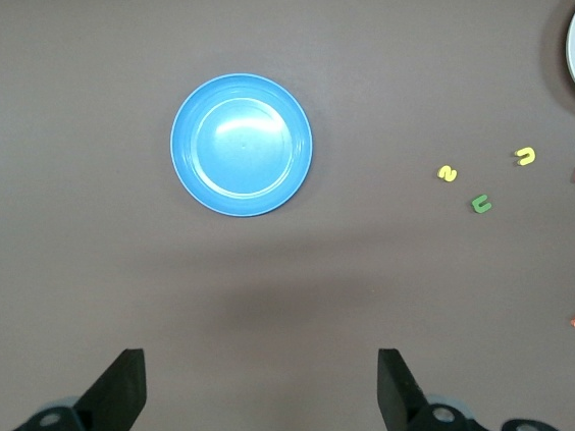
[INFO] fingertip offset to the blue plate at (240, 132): 5.9 cm to the left, 13.4 cm up, 41.5 cm forward.
